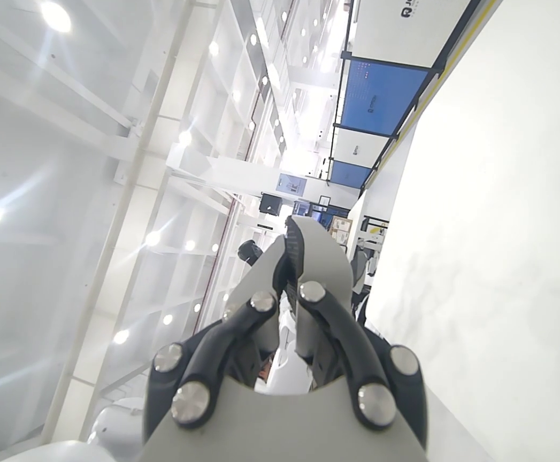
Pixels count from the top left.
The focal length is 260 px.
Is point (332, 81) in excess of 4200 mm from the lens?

yes

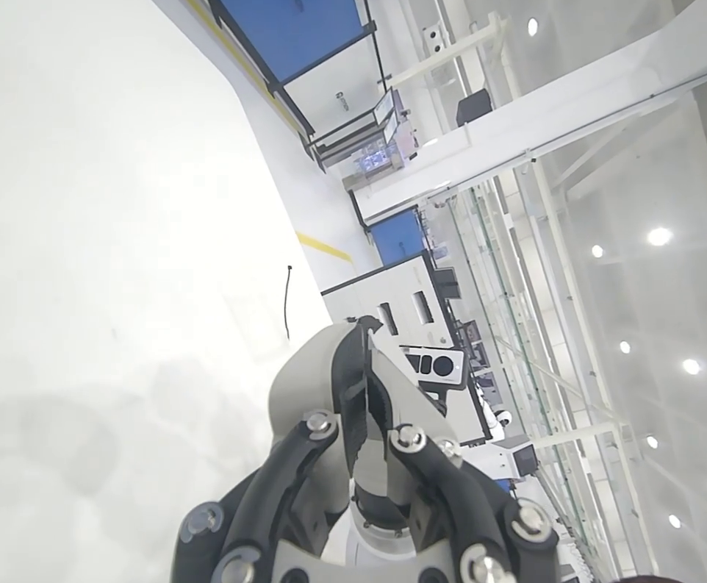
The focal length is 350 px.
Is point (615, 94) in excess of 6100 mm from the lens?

no

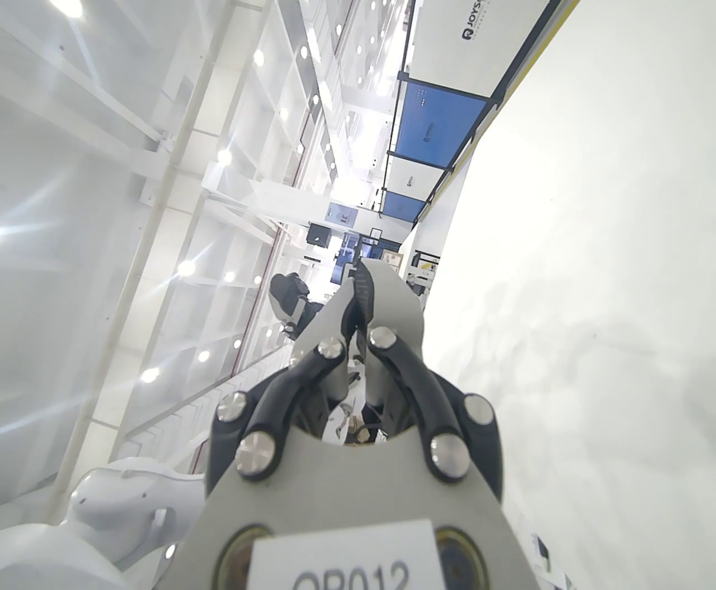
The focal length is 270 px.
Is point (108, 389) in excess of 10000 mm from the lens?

no

